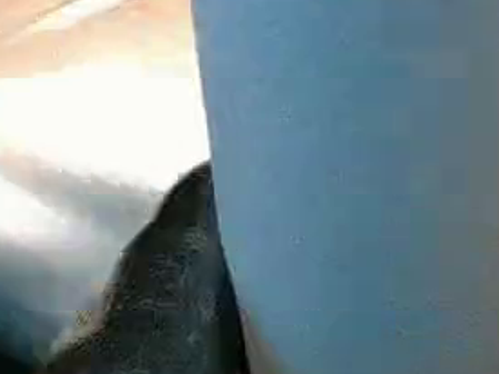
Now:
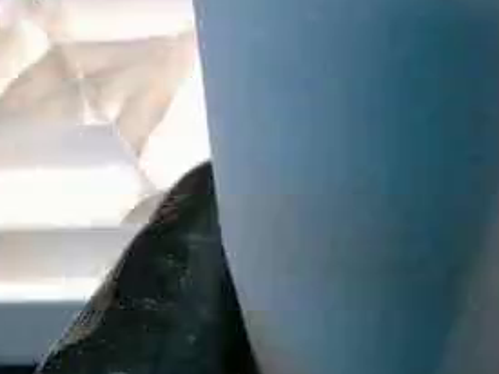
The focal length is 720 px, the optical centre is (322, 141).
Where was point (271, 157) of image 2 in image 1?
moved
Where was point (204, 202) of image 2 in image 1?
on the gripper
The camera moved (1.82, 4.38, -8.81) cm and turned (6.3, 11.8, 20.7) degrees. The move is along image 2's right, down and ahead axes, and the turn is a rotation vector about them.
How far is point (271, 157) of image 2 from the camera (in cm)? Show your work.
Same point in image 1: it moved, so can't triangulate
Estimated depth ≈ 6.9 cm
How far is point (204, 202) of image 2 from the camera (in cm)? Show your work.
Same point in image 1: it moves with the camera, so can't triangulate
Estimated depth ≈ 9.2 cm
